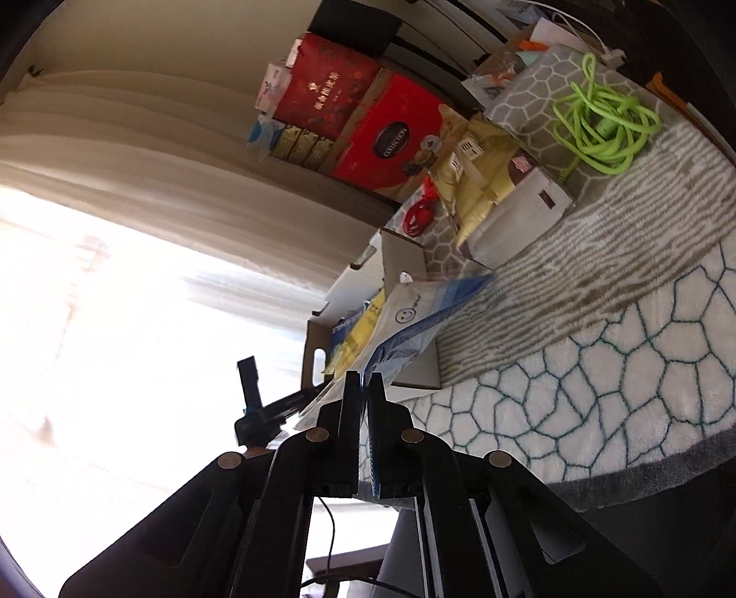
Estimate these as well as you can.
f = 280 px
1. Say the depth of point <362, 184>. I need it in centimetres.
Close to 73.3 centimetres.
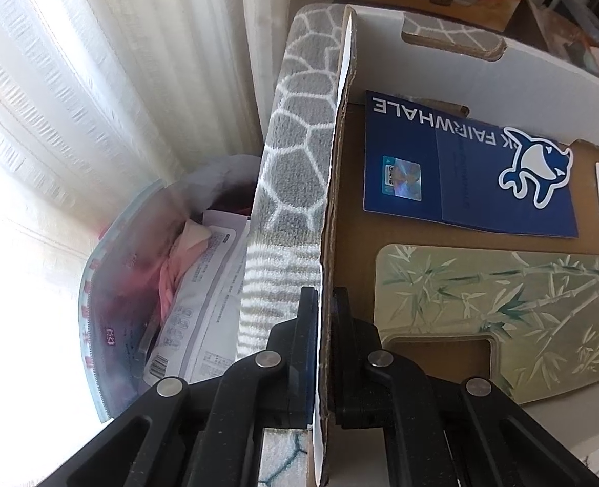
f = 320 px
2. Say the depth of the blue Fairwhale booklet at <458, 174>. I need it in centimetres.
Close to 14.6 centimetres.
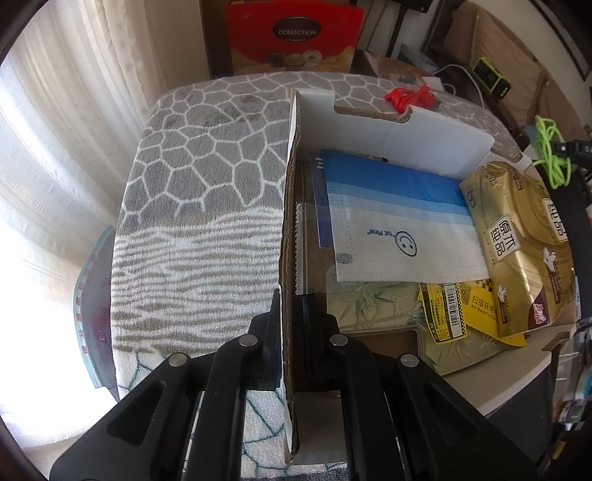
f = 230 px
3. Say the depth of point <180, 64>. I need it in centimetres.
Close to 28.5 centimetres.
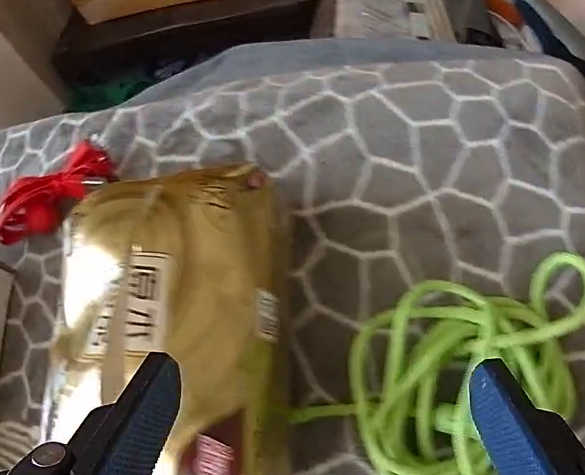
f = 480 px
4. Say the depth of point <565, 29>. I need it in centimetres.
Close to 42.0 centimetres.
